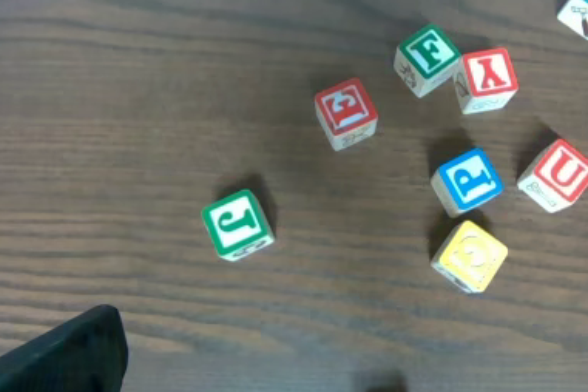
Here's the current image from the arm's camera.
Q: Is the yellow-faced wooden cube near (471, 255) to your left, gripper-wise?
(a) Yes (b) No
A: (b) No
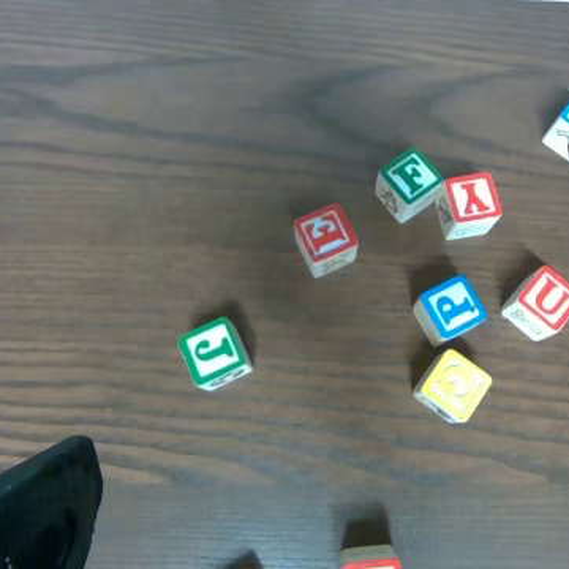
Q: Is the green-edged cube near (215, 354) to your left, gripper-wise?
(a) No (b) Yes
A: (b) Yes
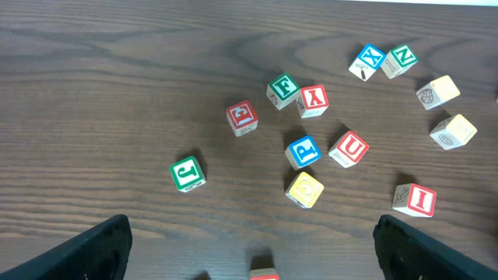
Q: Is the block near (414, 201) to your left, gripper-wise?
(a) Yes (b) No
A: (b) No
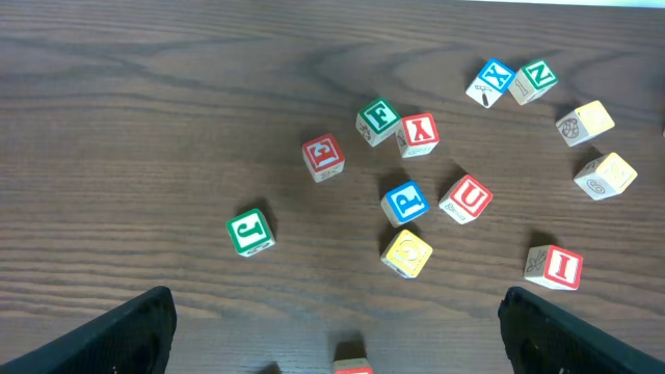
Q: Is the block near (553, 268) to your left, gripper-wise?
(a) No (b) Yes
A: (a) No
